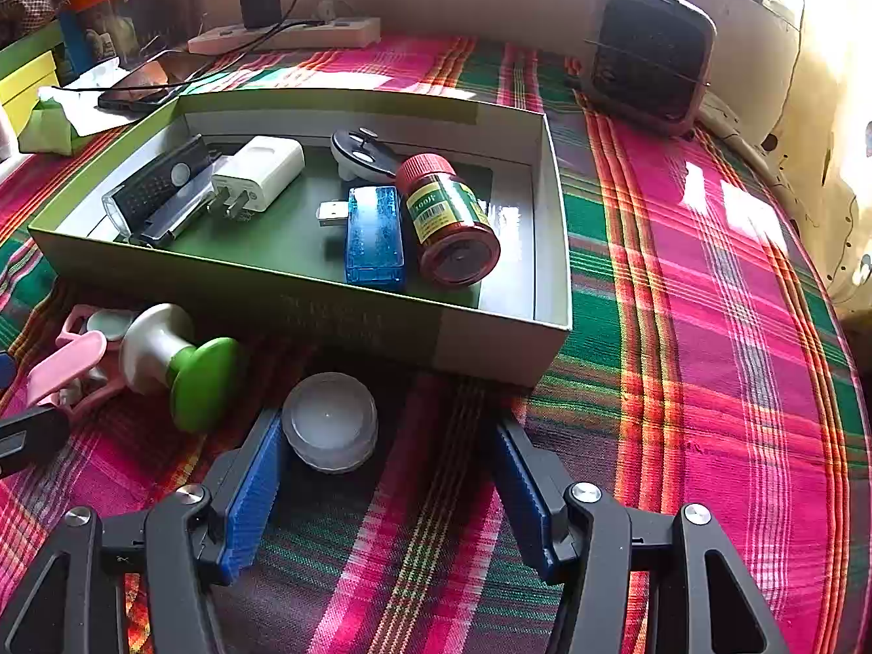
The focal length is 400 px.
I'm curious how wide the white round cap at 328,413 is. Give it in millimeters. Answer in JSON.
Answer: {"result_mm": 27}
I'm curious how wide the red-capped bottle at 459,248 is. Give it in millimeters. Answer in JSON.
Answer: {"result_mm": 27}
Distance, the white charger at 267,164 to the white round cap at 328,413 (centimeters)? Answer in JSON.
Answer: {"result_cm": 13.1}
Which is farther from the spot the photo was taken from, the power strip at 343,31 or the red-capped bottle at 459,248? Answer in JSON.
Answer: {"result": "power strip"}
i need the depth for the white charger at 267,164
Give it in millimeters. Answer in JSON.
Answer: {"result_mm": 183}
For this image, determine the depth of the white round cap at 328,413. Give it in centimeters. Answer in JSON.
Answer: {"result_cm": 11.2}
